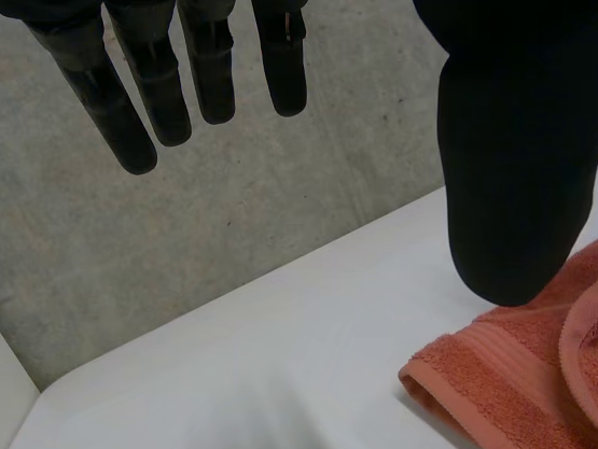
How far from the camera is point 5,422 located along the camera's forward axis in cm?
48.2

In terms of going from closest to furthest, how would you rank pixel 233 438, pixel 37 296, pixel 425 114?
pixel 233 438 < pixel 37 296 < pixel 425 114

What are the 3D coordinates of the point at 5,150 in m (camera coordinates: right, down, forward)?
(-0.393, -0.100, 0.554)

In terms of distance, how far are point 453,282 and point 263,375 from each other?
20.7cm

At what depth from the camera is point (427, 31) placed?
711 mm

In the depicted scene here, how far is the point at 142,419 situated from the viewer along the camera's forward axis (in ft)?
1.312

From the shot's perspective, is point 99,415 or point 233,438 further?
point 99,415

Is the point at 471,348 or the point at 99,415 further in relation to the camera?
the point at 99,415

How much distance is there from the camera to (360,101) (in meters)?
0.693

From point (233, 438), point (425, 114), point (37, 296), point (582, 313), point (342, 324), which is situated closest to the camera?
point (582, 313)

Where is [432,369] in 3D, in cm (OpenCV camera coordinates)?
(8.2, 8.9, 25.8)

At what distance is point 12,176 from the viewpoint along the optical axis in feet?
1.836

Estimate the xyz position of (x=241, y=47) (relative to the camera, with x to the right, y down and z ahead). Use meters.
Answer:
(-0.085, -0.261, 0.629)

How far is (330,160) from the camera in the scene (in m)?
0.692

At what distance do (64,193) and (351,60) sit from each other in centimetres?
47.6

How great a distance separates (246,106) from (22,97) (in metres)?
0.302

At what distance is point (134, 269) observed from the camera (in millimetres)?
623

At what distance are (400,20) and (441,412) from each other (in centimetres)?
62.8

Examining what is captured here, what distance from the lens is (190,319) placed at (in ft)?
2.019

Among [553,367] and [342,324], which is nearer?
[553,367]

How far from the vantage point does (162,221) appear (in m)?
0.626

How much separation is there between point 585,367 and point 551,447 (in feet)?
0.162

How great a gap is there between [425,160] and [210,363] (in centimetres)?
49.9
